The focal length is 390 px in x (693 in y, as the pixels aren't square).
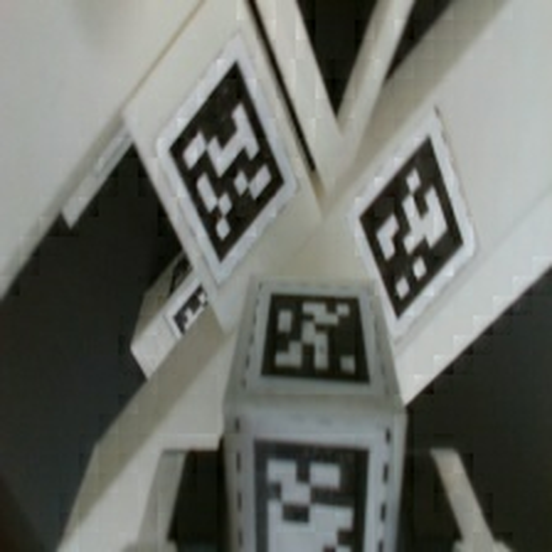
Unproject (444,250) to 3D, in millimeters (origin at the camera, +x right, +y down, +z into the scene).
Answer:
(46, -3, 110)

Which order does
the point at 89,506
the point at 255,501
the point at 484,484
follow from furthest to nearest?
the point at 484,484 > the point at 89,506 > the point at 255,501

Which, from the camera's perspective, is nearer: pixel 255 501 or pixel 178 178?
pixel 255 501

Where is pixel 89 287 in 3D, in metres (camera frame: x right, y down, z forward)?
(-0.098, 0.004, 0.202)

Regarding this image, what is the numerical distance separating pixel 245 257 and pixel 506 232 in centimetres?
7.4

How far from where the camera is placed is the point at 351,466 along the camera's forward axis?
6.7 cm

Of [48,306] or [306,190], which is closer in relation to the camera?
[306,190]

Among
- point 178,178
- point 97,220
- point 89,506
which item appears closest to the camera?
point 178,178

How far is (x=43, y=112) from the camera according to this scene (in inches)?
3.75

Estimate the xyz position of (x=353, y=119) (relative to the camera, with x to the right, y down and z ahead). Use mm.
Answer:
(20, -23, 106)

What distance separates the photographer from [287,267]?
0.104m

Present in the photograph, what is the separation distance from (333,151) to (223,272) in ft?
0.116

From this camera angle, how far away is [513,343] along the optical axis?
219 mm

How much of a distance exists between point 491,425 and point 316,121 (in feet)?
0.600

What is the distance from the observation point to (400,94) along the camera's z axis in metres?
0.114

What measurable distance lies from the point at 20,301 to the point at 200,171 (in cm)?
15.6

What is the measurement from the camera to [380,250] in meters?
0.108

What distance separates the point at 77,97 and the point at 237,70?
0.039m

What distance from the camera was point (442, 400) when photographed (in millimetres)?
223

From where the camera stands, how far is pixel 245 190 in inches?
3.91

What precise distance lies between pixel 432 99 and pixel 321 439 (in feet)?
0.209

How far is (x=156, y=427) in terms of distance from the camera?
0.111 m
